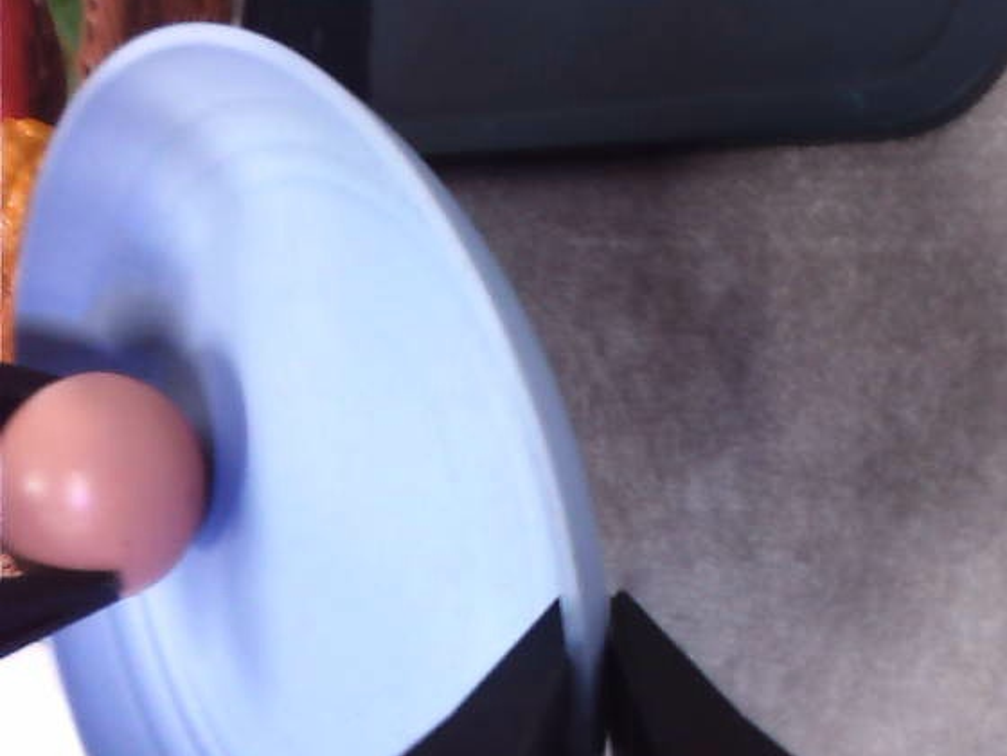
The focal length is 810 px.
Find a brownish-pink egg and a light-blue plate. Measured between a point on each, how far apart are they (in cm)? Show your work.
Brownish-pink egg: pixel (101, 459), depth ~ 17.7 cm
Light-blue plate: pixel (241, 243), depth ~ 17.3 cm
Offset across the image ~ 5.6 cm
Depth offset = 17.7 - 17.3 = 0.4 cm
Total distance = sqrt(offset across the image**2 + depth offset**2) = sqrt(5.6**2 + 0.4**2) = 5.6 cm
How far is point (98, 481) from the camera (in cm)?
17.5
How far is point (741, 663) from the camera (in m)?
0.203
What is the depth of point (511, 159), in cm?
24.2
